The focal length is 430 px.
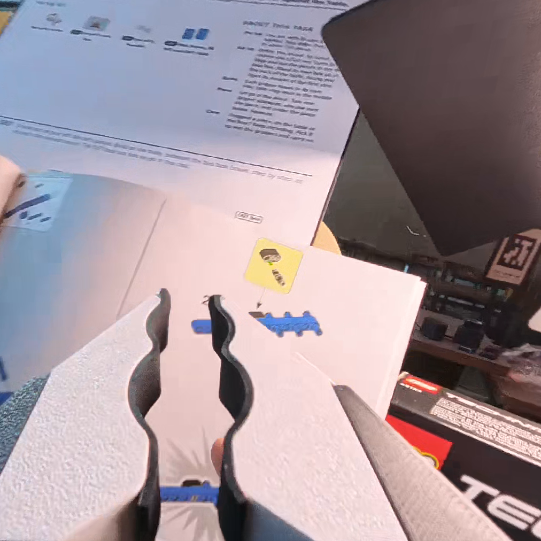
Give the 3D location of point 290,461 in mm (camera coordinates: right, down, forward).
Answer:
(3, 34, 74)

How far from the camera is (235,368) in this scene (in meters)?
0.098

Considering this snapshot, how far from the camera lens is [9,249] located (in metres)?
0.241

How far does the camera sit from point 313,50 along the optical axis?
1.026ft

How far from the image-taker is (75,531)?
0.180 ft

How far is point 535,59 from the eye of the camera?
0.216 meters

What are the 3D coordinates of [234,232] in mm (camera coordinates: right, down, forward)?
(-21, -19, 240)

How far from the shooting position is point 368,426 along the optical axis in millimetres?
85

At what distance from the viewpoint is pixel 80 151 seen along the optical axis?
28.4 centimetres

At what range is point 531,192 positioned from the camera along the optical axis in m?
0.303

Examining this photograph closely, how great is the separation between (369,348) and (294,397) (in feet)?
0.482

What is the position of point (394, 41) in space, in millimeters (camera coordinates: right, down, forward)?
(46, -88, 200)

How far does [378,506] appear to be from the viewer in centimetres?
6.8
